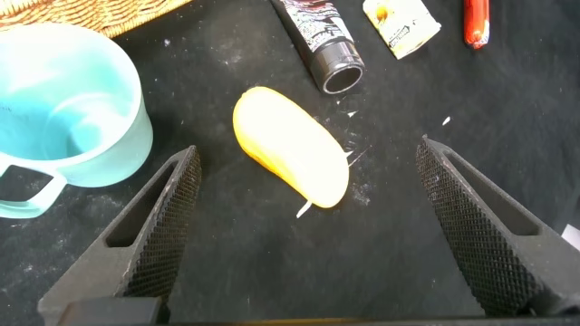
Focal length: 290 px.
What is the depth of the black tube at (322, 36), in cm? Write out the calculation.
Actual size ~ 5.1 cm
Endpoints: (298, 50), (344, 25)
Size in the image = sqrt((344 - 298)**2 + (50 - 25)**2) = 52 px
Distance = focal length * actual size / size in the image = 290 * 5.1 / 52 = 28.4 cm
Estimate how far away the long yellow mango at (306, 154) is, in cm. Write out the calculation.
Actual size ~ 11.5 cm
Endpoints: (237, 103), (347, 185)
Size in the image = sqrt((347 - 237)**2 + (185 - 103)**2) = 137 px
Distance = focal length * actual size / size in the image = 290 * 11.5 / 137 = 24.3 cm
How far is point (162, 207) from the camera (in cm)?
8.3
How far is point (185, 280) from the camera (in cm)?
22.6
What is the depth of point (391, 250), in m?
0.28
